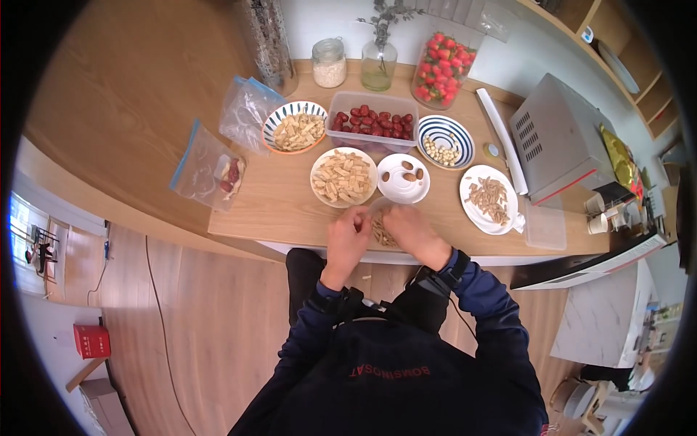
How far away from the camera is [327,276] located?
38.3cm

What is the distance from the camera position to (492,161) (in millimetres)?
549

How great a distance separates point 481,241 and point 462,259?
0.167 m

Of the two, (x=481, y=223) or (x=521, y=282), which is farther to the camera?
(x=521, y=282)

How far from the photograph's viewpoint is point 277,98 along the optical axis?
1.746 ft

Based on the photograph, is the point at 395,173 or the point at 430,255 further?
the point at 395,173

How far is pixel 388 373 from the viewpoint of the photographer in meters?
0.273

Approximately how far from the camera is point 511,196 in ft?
1.632

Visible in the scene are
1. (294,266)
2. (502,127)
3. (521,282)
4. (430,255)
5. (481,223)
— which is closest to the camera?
(430,255)

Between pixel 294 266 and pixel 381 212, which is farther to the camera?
pixel 294 266

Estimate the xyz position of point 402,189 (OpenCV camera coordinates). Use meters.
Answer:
(0.112, -0.063, 0.507)

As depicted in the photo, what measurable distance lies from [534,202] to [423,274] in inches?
16.57

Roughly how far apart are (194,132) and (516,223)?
2.682ft

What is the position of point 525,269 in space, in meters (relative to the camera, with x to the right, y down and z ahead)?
(1.153, 0.352, 1.137)

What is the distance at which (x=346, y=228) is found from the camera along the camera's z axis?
0.384 meters

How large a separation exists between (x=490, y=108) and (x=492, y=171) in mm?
242

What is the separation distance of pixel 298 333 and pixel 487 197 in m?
0.539

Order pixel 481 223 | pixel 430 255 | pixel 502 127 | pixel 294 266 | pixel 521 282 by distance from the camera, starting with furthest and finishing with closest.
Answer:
1. pixel 521 282
2. pixel 294 266
3. pixel 502 127
4. pixel 481 223
5. pixel 430 255

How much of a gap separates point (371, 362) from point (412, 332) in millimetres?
170

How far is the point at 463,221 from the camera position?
0.486 meters

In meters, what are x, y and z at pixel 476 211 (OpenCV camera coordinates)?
(0.302, -0.014, 0.494)

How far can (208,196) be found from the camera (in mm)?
459

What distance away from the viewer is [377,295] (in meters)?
1.214
